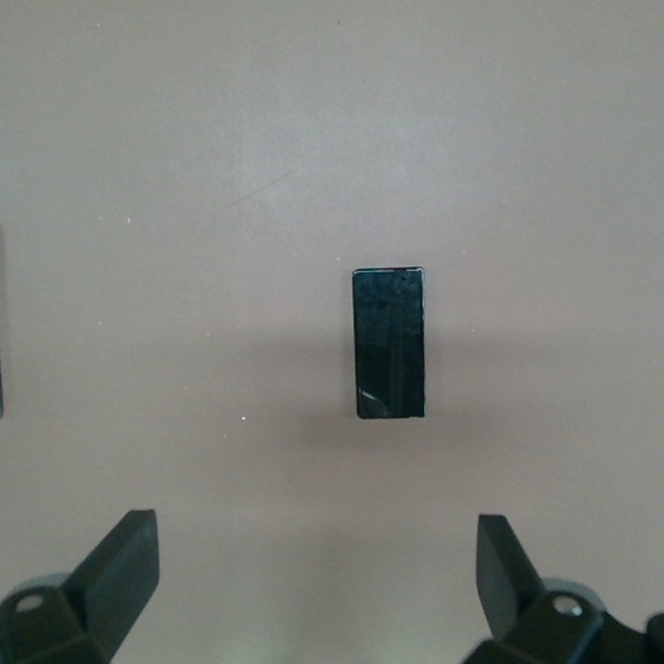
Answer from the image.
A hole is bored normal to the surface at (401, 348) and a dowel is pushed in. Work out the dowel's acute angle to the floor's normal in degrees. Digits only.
1
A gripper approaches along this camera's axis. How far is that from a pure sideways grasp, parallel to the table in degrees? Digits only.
79
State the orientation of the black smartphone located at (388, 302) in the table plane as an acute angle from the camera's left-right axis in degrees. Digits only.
88
